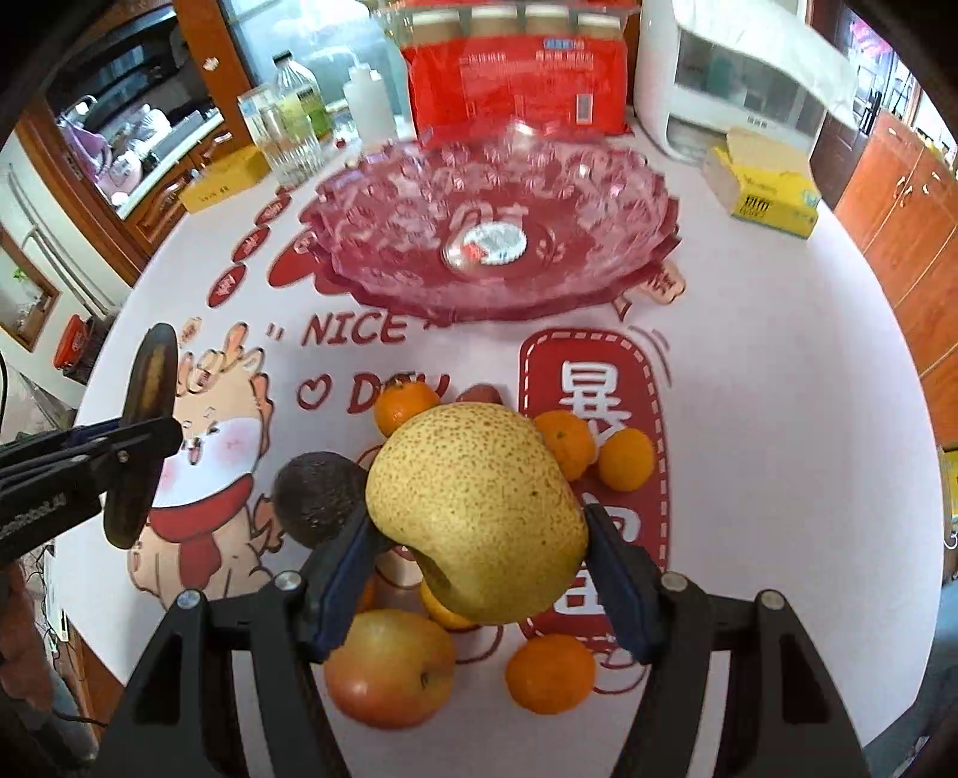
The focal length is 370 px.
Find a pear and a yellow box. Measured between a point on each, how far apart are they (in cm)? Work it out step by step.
Pear: pixel (467, 485), depth: about 9.1 cm
Yellow box: pixel (244, 169), depth: about 38.9 cm
Difference in the image plane: about 54.3 cm
Depth difference = 38.9 - 9.1 = 29.8 cm
Straight-line distance = sqrt(difference in the image plane^2 + depth difference^2) = sqrt(54.3^2 + 29.8^2) = 61.9 cm
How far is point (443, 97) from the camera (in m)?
0.311
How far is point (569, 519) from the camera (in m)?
0.097
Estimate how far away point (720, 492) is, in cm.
19.4
